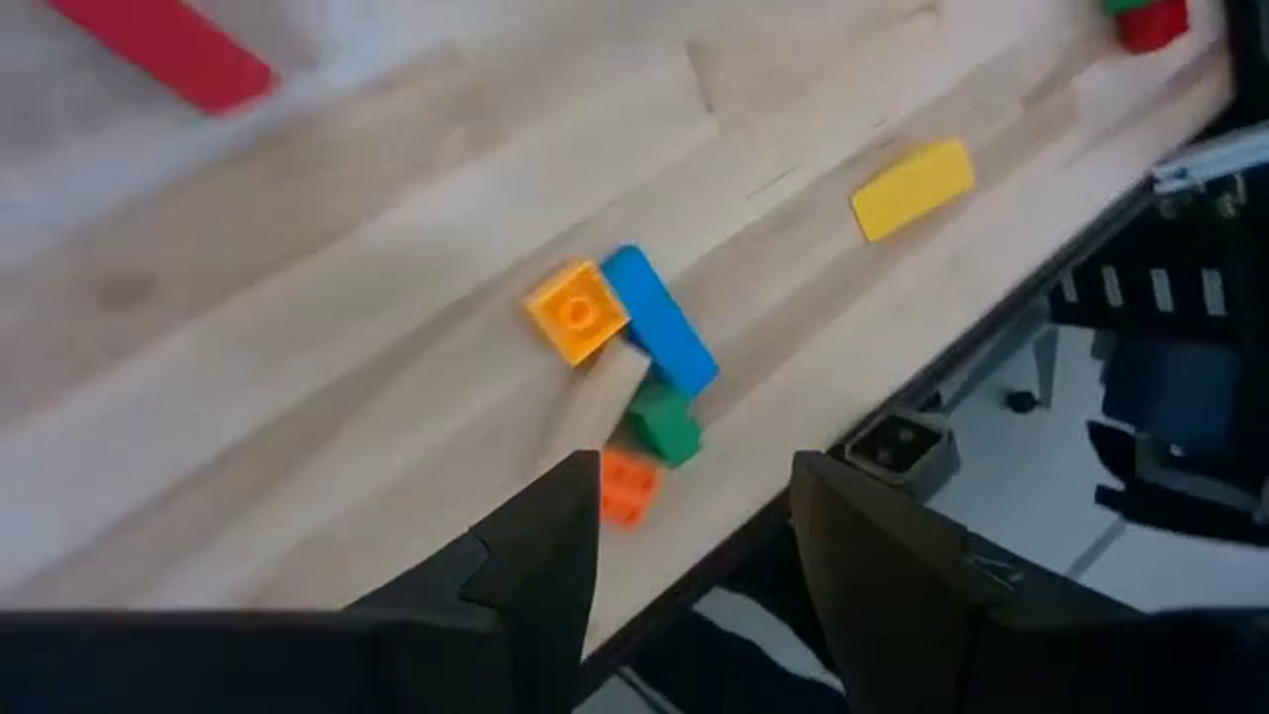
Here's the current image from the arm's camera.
- Planning a pinch grasp on the yellow block at (x=932, y=177): how wide is it? Tell me briefly.
- About 0.031 metres.
- What's the end-to-end length of the yellow block at (x=932, y=177)? Tell me briefly.
- Probably 0.066 metres.
